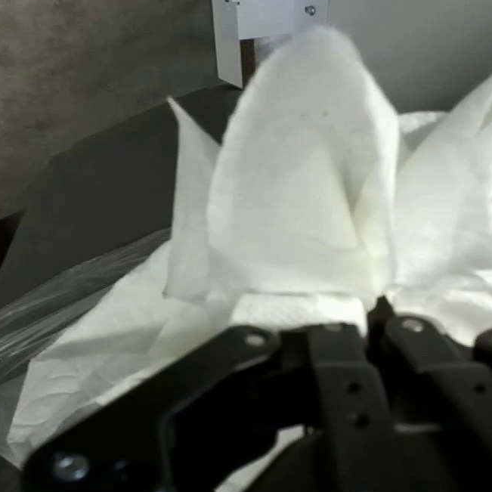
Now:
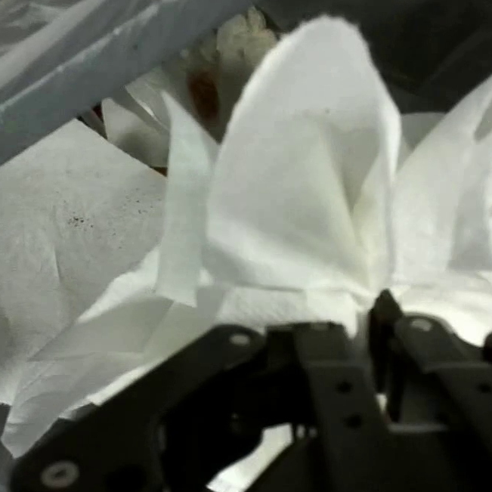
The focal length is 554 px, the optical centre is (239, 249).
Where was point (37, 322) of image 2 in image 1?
hidden
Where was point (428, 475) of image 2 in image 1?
on the gripper
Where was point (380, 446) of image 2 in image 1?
on the gripper
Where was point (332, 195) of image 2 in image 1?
moved
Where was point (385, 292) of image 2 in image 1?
moved
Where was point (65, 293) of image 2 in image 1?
hidden
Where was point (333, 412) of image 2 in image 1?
on the gripper
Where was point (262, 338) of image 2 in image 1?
on the gripper
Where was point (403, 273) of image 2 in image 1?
moved
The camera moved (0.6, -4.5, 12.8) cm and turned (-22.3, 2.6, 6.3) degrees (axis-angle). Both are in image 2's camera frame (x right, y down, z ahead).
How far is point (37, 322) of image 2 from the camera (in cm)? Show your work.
Match in image 1: hidden, so can't triangulate
Estimated depth ≈ 32.5 cm
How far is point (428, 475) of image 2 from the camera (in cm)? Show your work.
Match in image 1: it moves with the camera, so can't triangulate
Estimated depth ≈ 8.5 cm
